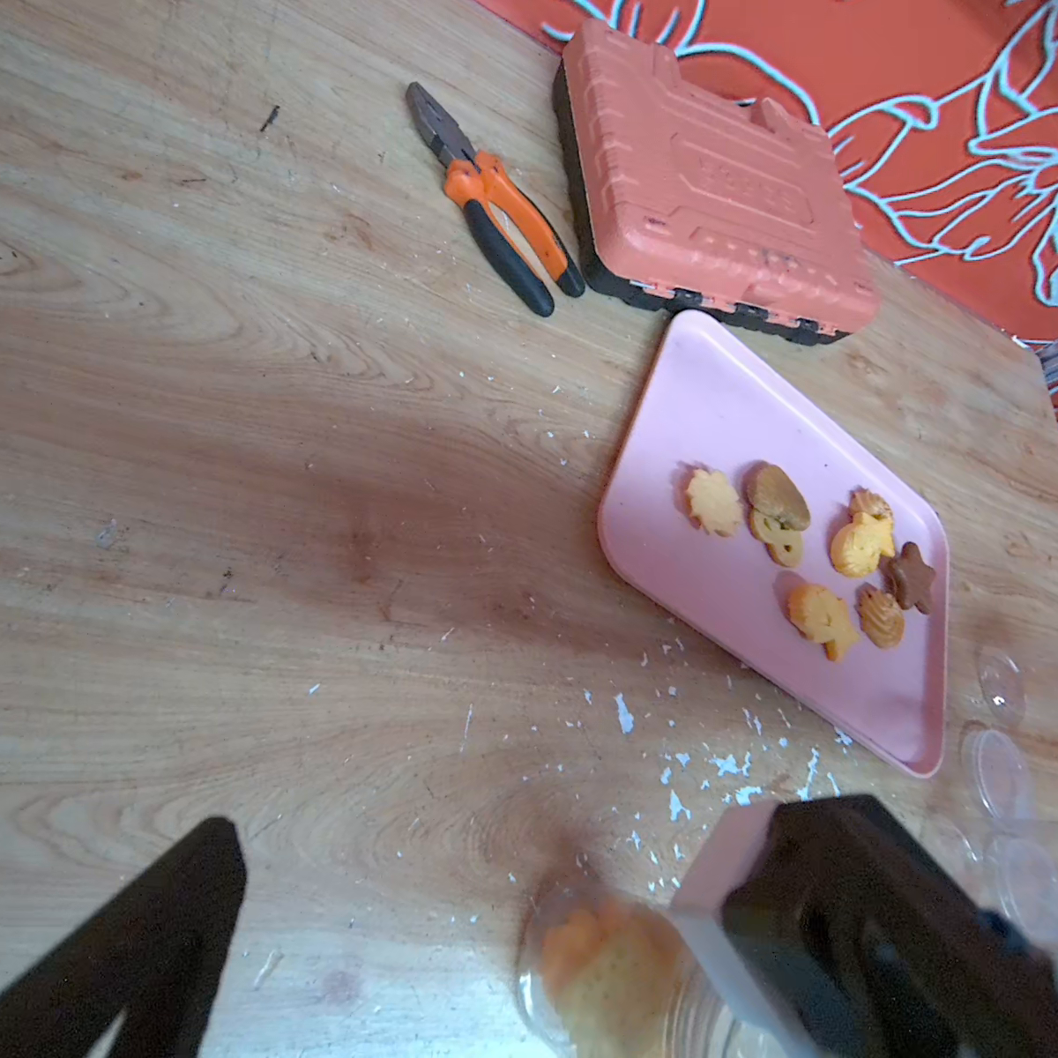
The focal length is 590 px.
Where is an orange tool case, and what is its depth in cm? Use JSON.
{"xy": [711, 207], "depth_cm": 41.3}
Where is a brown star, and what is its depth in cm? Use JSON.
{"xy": [911, 578], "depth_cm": 45.0}
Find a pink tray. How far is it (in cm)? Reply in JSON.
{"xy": [722, 416], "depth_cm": 43.9}
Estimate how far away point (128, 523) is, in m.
0.252
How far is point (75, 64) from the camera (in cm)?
30.3
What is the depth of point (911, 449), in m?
0.547
